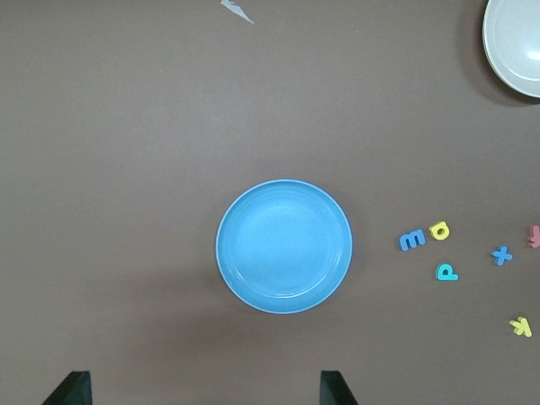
[request] What left-right shift would put the TCP in line with the blue plate @ x=285, y=241?
a: 9 cm right b: 9 cm left
[reply] a: 9 cm right
[request] After a 33 cm push forward along its pointing axis, is the end effector still shy of the blue plate @ x=285, y=241?
a: Yes b: No
[reply] a: Yes
[request] up or down in the picture so the gripper points at the blue plate @ x=285, y=241
a: up b: down
[reply] a: up
